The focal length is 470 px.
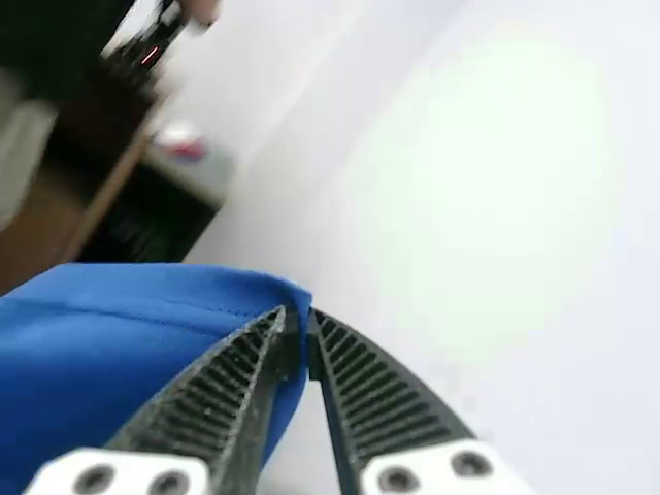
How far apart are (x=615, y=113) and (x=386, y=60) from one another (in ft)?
2.07

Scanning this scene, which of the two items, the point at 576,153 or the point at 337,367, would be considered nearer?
the point at 337,367

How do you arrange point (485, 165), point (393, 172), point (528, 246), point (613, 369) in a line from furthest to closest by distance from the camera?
point (393, 172)
point (485, 165)
point (528, 246)
point (613, 369)

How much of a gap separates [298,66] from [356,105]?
1.137ft

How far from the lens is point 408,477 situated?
0.241 ft

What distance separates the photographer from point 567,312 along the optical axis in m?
0.58

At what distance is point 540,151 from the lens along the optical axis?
0.72 m

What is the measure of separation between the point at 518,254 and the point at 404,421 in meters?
0.64

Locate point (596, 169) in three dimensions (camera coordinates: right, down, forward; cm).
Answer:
(37.2, -9.8, 64.2)

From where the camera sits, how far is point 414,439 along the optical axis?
8.4 cm

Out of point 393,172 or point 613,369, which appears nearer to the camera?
point 613,369

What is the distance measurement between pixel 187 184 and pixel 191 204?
0.08 metres

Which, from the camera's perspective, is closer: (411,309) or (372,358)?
(372,358)

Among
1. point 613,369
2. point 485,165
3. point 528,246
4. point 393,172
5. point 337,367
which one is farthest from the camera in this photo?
point 393,172

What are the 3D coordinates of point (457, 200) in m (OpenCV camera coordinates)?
(0.228, -0.070, 0.801)

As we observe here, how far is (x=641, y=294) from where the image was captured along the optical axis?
1.751 ft

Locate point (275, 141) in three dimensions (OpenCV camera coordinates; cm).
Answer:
(-14.5, -30.0, 140.6)

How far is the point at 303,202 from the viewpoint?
116.0 cm

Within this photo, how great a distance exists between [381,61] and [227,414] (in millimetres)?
1207

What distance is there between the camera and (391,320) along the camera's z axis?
0.79 m

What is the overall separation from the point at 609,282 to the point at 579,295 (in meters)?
0.04

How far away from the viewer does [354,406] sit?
0.303ft

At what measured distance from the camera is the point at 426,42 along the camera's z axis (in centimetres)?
107.5
